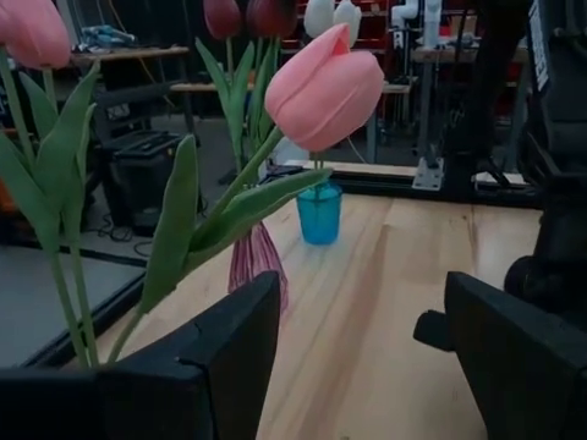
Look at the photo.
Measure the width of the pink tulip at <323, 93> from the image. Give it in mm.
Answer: 44 mm.
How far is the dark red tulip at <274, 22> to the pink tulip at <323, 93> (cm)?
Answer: 21.6 cm.
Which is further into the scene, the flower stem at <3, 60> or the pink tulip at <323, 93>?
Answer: The flower stem.
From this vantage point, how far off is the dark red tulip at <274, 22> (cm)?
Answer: 31.9 cm.
